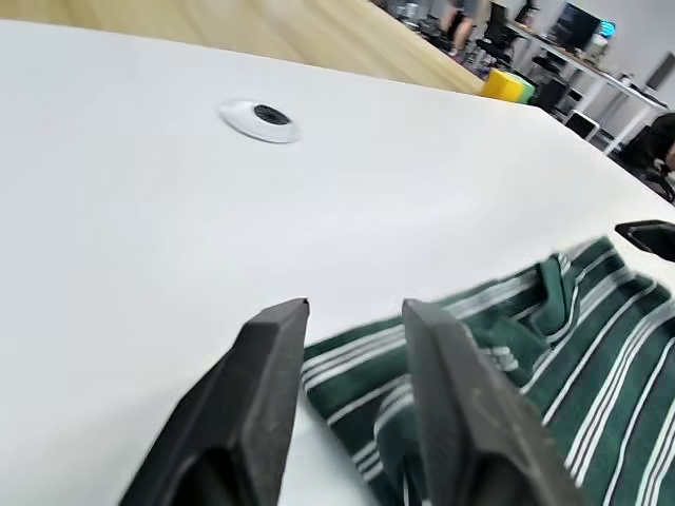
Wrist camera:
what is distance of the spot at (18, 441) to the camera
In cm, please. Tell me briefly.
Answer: Close to 9.2 centimetres.
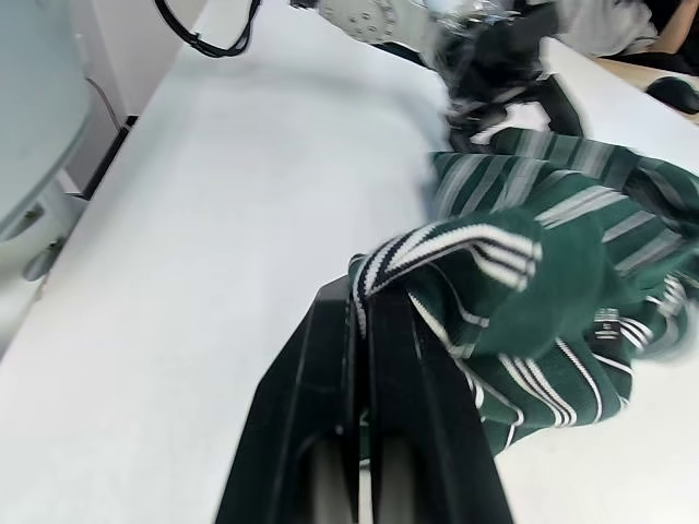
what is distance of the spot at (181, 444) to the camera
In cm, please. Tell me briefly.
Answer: Close to 13.3 centimetres.
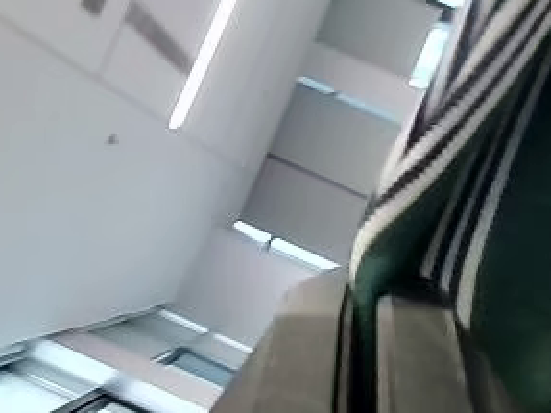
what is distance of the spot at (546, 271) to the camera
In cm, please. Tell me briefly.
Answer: Close to 9.8 centimetres.
